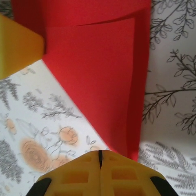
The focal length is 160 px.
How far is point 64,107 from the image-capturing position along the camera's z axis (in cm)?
12.5

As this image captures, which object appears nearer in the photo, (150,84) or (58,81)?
(150,84)

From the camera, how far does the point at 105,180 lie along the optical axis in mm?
61

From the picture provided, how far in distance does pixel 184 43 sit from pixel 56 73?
0.082 m

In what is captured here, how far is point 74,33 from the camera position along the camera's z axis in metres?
0.099

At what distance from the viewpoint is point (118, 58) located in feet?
0.303

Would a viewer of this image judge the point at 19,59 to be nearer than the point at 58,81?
Yes

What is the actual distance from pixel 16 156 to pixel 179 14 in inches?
7.77

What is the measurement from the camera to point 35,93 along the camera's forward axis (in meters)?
0.134

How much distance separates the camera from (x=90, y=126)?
4.71 inches

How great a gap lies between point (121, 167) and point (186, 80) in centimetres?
5.5

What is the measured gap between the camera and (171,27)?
3.08 inches

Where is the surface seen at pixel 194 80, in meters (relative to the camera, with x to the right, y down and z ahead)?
(0.050, -0.009, 0.081)

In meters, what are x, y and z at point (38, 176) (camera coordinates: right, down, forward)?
(-0.065, 0.087, 0.173)

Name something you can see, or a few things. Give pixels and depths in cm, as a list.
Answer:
- sheet [97, 74]: 10.1 cm

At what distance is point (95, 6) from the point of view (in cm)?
8.9

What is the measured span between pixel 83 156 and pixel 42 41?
79mm

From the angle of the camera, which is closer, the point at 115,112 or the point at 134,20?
the point at 134,20
